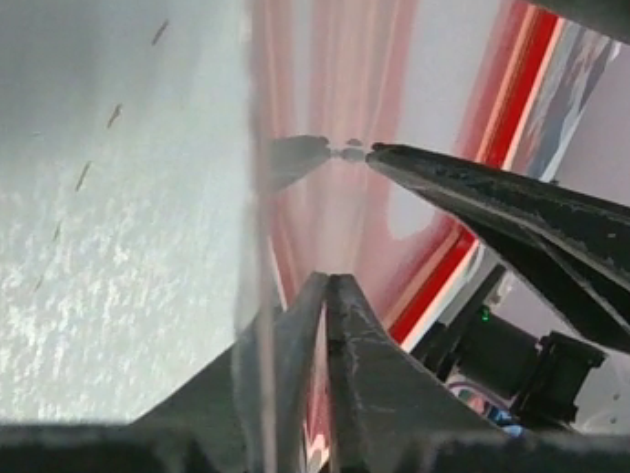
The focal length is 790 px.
Query: In terms of depth, which comes first from the camera: pixel (15, 346) or pixel (623, 94)?
A. pixel (15, 346)
B. pixel (623, 94)
Result: A
Query: If you stretched a string from pixel (623, 94) straight to pixel (11, 159), how long would it be?
A. 46 centimeters
B. 86 centimeters
Result: B
Query: Quick one: how much further out is pixel (252, 181) than pixel (48, 212)?
A. 6 centimeters
B. 4 centimeters
Result: A
Query: Looking at this photo, what's the depth of pixel (11, 159)?
A. 16 centimeters
B. 11 centimeters
C. 5 centimeters
D. 8 centimeters
Result: B
Query: Estimate the camera's range to pixel (161, 369).
A. 38 centimeters
B. 19 centimeters
Result: B
Query: Estimate the distance from the camera to pixel (464, 55).
A. 30 centimeters
B. 110 centimeters
C. 46 centimeters
D. 71 centimeters
Result: A
